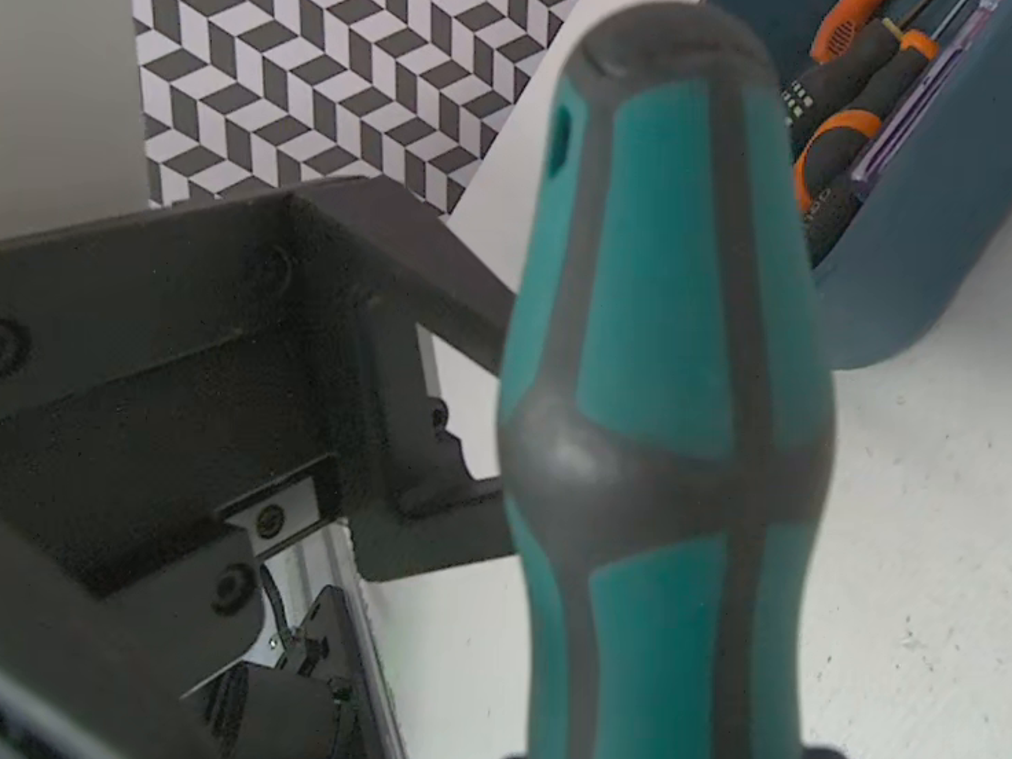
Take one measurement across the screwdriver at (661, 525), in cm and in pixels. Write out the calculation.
Real size ≈ 2.3 cm
Edge pixels: (508, 525), (816, 525)
Size in pixels = 816 - 508 = 308 px
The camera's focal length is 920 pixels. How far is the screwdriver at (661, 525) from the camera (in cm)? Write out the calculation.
Distance from the camera = focal length × real size / size in pixels = 920 × 2.3 / 308 = 6.9 cm
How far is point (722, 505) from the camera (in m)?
0.065
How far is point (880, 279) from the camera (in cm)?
28.0
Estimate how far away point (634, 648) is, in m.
0.068
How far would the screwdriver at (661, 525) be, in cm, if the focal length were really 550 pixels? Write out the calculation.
Distance from the camera = focal length × real size / size in pixels = 550 × 2.3 / 308 = 4.1 cm
